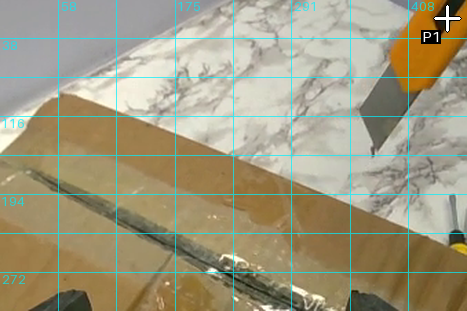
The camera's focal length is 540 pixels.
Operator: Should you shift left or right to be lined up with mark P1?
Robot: I'd say right.
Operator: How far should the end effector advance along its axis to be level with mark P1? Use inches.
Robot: 4 inches more.
